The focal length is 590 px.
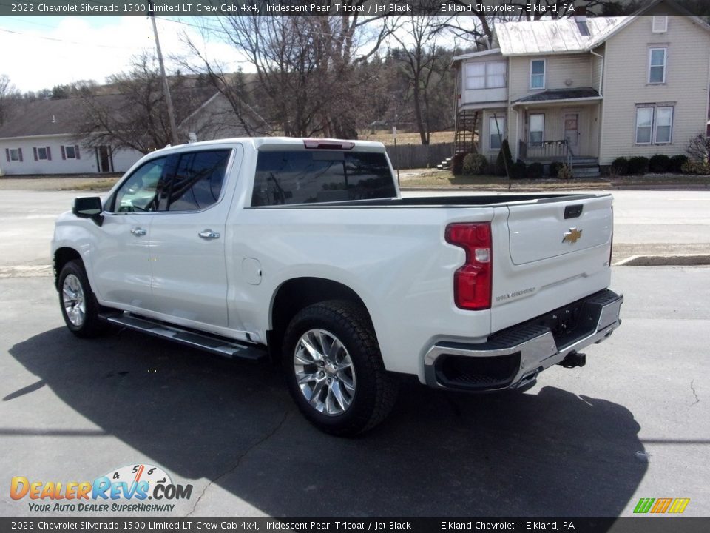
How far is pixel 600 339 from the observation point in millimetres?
3992

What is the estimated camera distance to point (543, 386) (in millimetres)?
4621

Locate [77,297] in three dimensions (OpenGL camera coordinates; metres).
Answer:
(-2.90, -0.33, -6.12)

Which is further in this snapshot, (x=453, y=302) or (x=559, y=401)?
(x=559, y=401)

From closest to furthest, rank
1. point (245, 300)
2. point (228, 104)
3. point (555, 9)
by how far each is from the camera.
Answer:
point (245, 300), point (228, 104), point (555, 9)

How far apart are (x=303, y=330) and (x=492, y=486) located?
150 cm

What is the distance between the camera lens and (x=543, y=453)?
11.8ft

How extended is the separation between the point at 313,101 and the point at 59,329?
25.8 metres

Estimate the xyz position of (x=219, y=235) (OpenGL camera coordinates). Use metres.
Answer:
(-1.00, 0.23, -4.33)

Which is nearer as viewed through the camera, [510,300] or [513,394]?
[510,300]

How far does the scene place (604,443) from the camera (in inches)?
145

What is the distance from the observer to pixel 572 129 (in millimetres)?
31531

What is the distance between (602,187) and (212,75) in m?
20.2

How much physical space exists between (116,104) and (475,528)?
4561cm

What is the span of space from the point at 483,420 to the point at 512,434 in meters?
0.27

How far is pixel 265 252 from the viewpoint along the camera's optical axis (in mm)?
4008

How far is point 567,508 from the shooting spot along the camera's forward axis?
303 cm

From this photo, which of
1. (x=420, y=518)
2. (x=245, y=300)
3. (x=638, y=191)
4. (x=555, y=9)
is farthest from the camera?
(x=555, y=9)

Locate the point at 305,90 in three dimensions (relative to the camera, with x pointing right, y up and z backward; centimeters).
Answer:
(-257, 905, -3019)

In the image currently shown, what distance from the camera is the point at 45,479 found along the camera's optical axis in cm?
348

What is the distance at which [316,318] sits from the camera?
3750mm

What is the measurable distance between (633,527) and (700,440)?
1.15 metres

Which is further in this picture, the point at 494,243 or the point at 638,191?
the point at 638,191
